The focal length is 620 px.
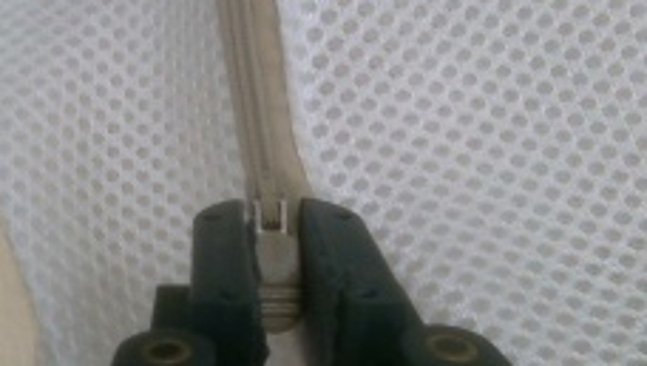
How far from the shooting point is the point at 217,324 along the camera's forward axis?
0.07m

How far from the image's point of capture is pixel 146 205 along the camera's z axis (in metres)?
0.12

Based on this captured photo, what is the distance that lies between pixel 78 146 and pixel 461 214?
0.09 metres

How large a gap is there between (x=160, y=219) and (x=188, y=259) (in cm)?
1.2

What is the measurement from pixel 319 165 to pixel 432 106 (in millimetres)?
36

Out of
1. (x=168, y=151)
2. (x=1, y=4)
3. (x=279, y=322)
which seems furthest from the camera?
(x=1, y=4)

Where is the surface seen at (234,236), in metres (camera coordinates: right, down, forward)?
(-0.013, 0.008, 0.088)

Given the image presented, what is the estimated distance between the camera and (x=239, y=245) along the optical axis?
8.6 centimetres

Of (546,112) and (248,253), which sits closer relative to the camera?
(248,253)

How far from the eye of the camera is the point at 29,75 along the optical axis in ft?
0.46

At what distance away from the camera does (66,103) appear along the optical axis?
0.14 m

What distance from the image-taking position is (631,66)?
0.492 ft

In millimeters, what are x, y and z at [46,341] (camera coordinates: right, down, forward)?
(-63, 36, 131)

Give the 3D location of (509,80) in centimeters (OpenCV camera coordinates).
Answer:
(4.0, -2.2, 14.5)

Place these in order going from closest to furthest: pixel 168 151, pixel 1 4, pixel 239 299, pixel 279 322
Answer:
pixel 239 299 → pixel 279 322 → pixel 168 151 → pixel 1 4

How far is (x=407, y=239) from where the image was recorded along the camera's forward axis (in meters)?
0.13

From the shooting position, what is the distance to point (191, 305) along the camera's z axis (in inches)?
2.84

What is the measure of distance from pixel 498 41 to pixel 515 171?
0.097ft

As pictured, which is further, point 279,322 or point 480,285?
point 480,285

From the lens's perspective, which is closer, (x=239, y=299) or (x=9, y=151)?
(x=239, y=299)

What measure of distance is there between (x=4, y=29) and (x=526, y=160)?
0.13m

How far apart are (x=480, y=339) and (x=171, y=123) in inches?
3.16

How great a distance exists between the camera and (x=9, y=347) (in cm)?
13.3
